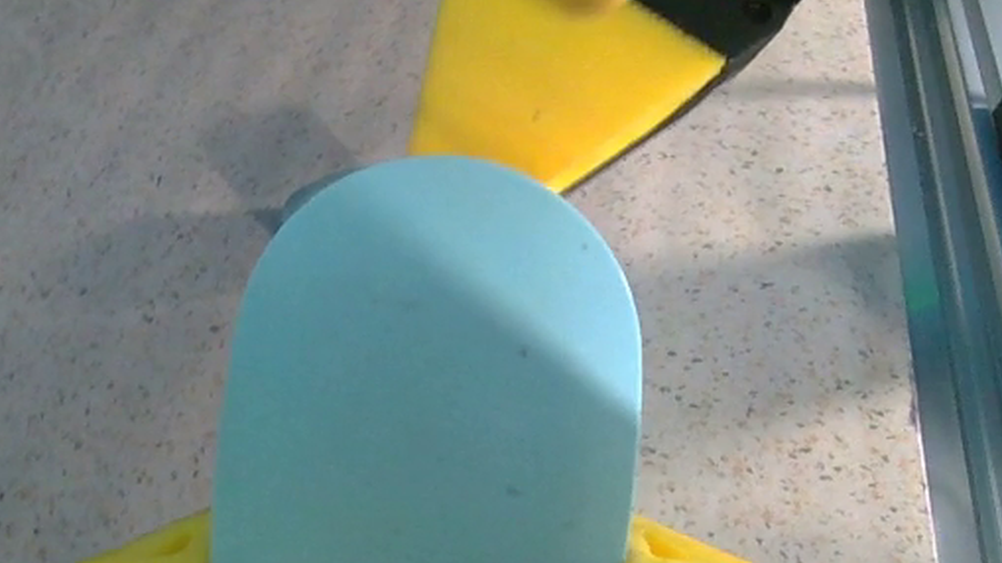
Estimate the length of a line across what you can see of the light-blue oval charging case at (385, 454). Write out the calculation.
Physical size ~ 3.8 cm
Edge pixels: (219, 438), (632, 479)
Size in pixels = sqrt((632 - 219)**2 + (479 - 438)**2) = 415 px
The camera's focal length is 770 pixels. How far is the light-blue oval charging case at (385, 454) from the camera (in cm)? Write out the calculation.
Distance = focal length * physical size / size in pixels = 770 * 3.8 / 415 = 7.1 cm
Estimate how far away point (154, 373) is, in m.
0.323
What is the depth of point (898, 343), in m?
0.318
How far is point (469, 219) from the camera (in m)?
0.071
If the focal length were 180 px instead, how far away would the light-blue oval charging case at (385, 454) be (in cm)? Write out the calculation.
Distance = focal length * physical size / size in pixels = 180 * 3.8 / 415 = 1.6 cm
